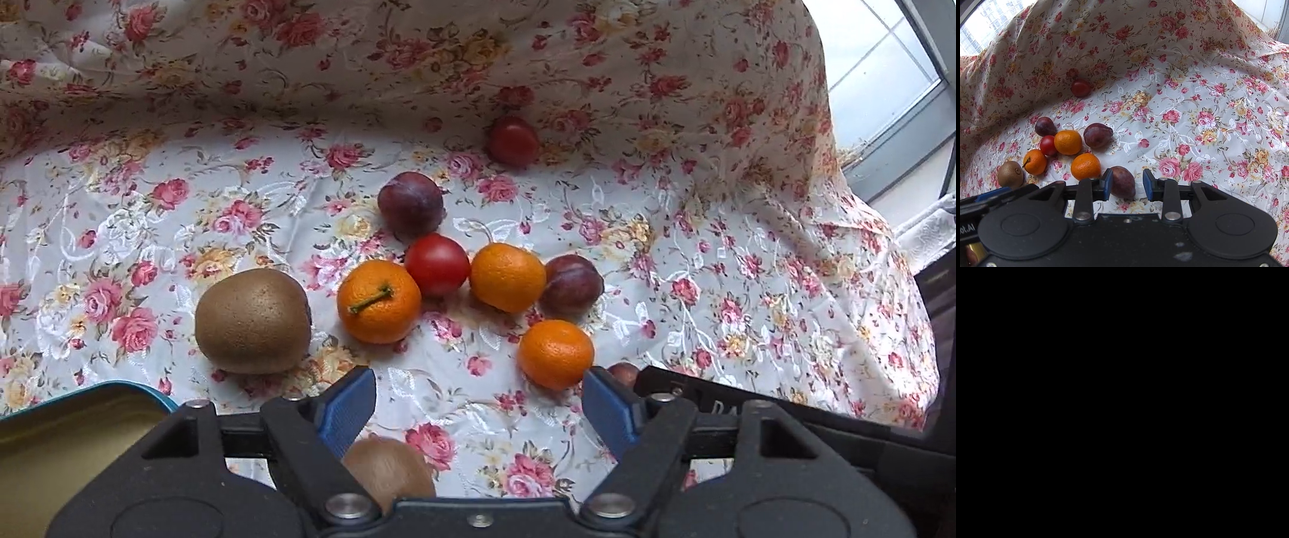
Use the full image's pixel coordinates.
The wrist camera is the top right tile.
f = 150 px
Q: which is deeper the plum near (1122,181) or the point at (1164,143)
Format: JSON
A: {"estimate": "point at (1164,143)"}
Q: What's the z-distance of the point at (1049,96) from the camera (cm)? Format: JSON
A: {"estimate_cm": 29.8}
Q: Is the gap between the camera and the point at (1199,175) smaller than 30 centimeters? Format: JSON
A: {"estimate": true}
Q: Report the depth value at the point at (1085,255). In cm, please. Format: JSON
A: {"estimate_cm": 3.6}
Q: Estimate how far from the lens the point at (1057,162) is. In cm, please. Format: JSON
A: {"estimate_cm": 23.1}
Q: Which of these is closer to the viewer: the point at (1027,104) or the point at (1046,196)? Format: JSON
A: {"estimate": "point at (1046,196)"}
Q: How far does the point at (1199,175) sit from the plum near (1122,181) (cm)? Format: JSON
A: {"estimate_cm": 10.1}
